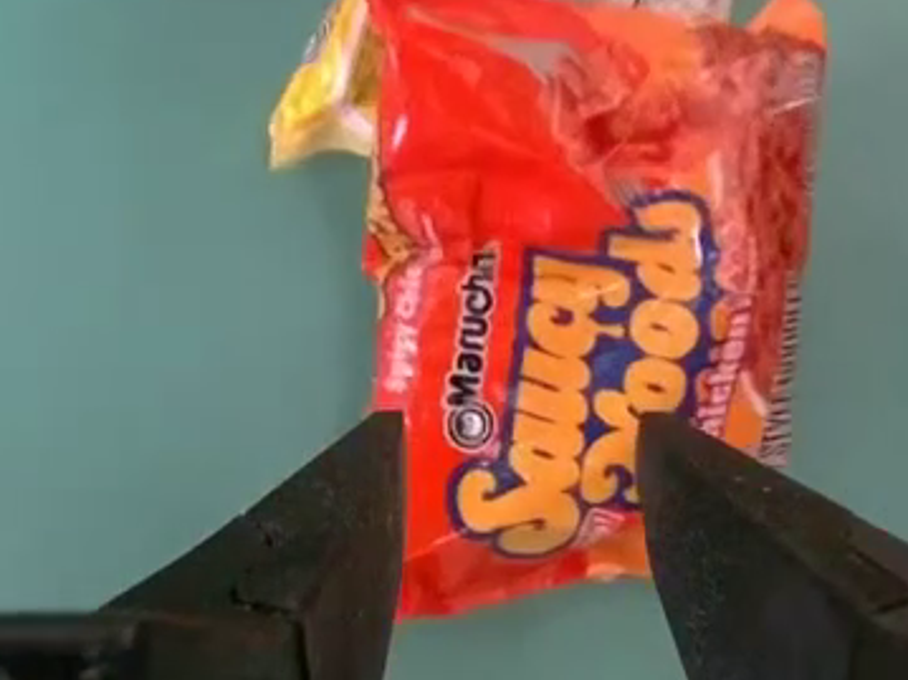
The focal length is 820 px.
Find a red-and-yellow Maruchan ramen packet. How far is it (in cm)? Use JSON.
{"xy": [585, 243], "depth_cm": 17.7}
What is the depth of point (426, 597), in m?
0.178
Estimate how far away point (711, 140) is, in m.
0.181
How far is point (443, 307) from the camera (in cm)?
17.6
